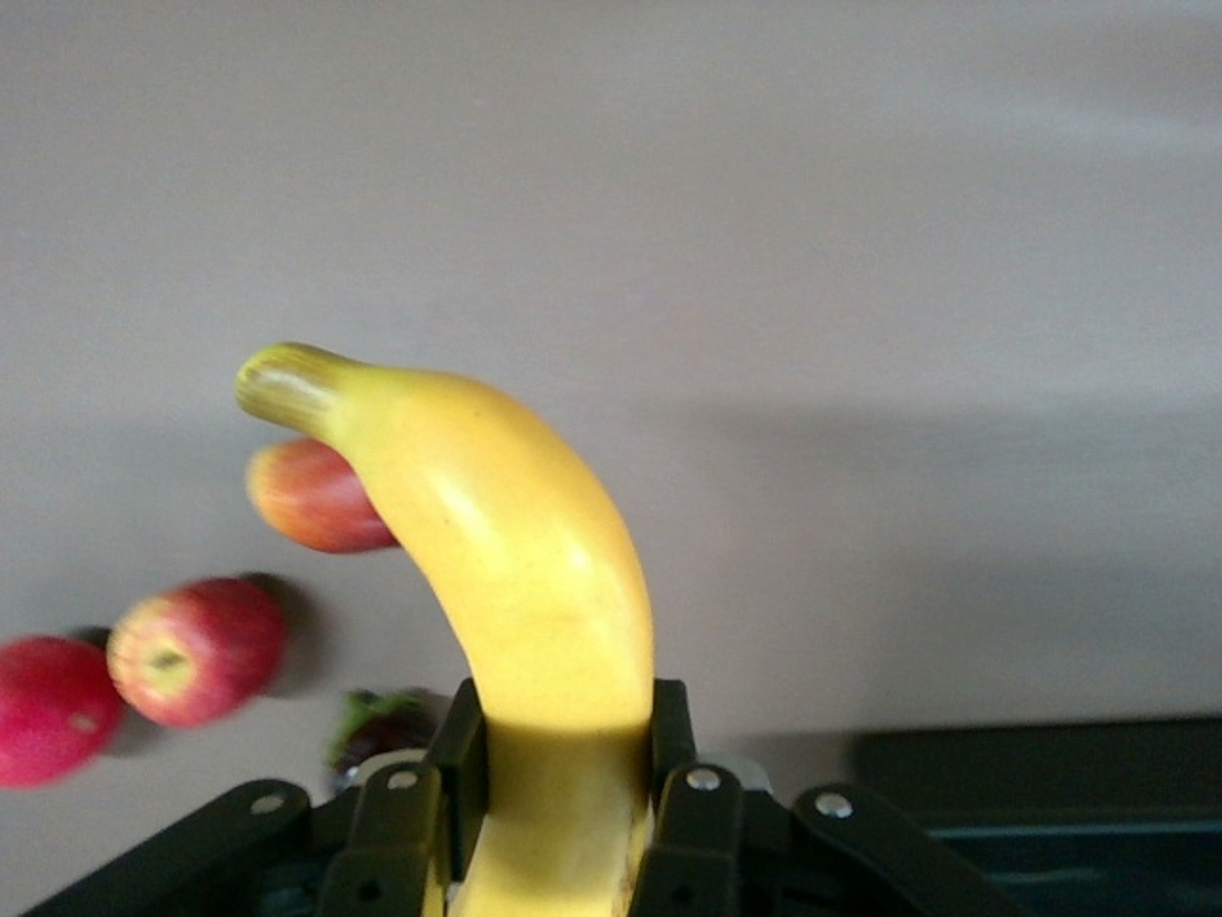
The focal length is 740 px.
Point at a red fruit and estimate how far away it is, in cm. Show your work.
Position in the image: (62, 707)
Edges: (62, 639), (62, 778)
Span in the image = 778 - 639 = 139 px
Real span: about 7.1 cm
Depth = focal length * real span / span in the image = 740 * 7.1 / 139 = 37.8 cm
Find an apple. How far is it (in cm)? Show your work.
Position in the image: (197, 648)
Edges: (172, 589), (227, 713)
Span in the image = sqrt((227 - 172)^2 + (713 - 589)^2) = 136 px
Real span: about 6.6 cm
Depth = focal length * real span / span in the image = 740 * 6.6 / 136 = 35.9 cm
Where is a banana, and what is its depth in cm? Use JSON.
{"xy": [520, 543], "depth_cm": 13.4}
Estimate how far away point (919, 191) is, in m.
0.35
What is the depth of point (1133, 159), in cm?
33.6
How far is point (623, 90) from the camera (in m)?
0.36
